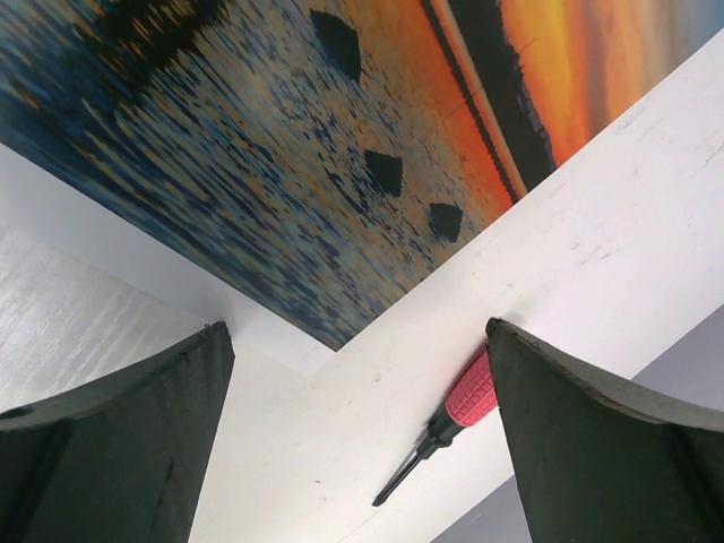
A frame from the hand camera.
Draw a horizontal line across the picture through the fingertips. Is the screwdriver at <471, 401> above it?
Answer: no
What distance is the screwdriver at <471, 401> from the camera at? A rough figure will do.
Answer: 24 cm
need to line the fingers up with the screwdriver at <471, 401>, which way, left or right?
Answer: right
